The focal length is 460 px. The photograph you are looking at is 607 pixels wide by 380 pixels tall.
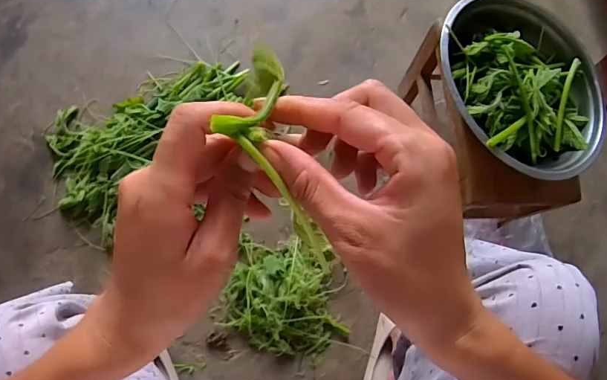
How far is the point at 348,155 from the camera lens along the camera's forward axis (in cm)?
23.8

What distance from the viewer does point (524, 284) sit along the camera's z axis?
13.08 inches

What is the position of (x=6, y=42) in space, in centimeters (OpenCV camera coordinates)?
(-65.5, -36.7, 85.4)

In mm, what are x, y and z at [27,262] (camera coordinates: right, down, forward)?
(-557, 139, 798)

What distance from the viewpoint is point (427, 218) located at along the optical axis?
0.616ft

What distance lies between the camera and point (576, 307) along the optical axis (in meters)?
0.30

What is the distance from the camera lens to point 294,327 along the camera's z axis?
2.565ft

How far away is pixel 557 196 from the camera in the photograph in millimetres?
597

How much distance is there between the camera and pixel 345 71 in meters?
0.88

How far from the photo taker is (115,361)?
0.700ft

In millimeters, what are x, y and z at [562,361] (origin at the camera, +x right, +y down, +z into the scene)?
(205, 118, 291)

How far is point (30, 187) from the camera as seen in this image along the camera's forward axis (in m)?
0.82
